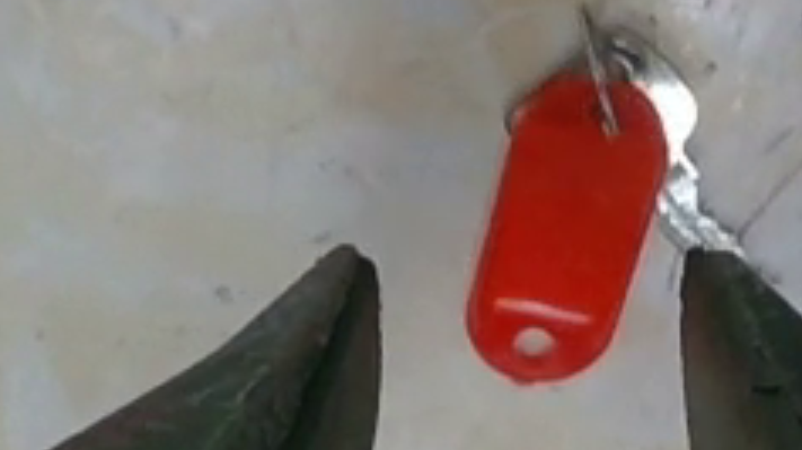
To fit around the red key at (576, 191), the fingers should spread 2.2cm.
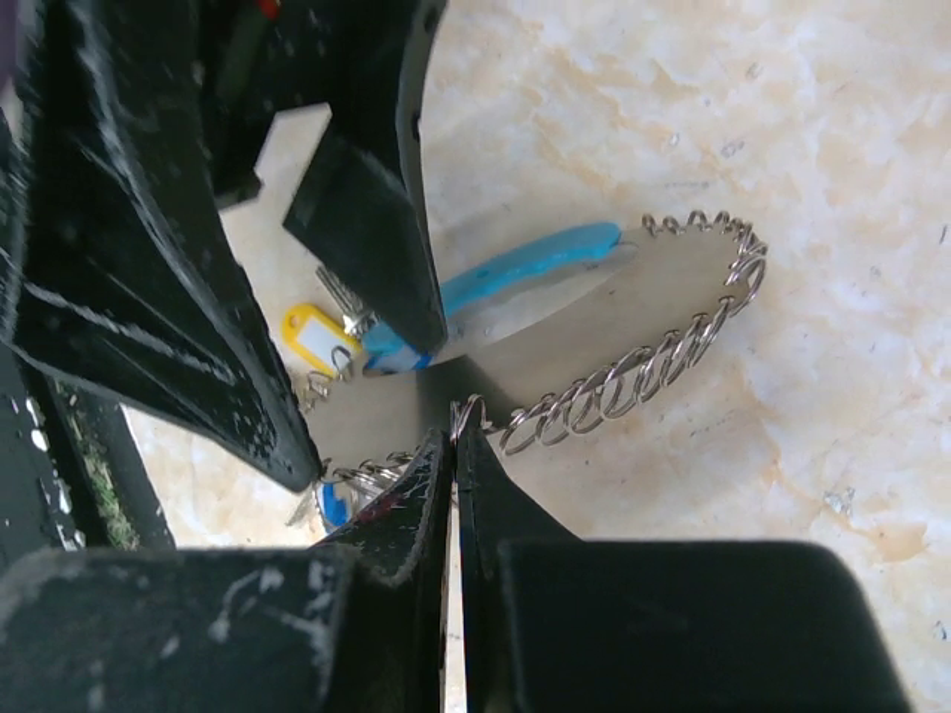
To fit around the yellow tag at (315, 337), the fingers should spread 2.2cm.
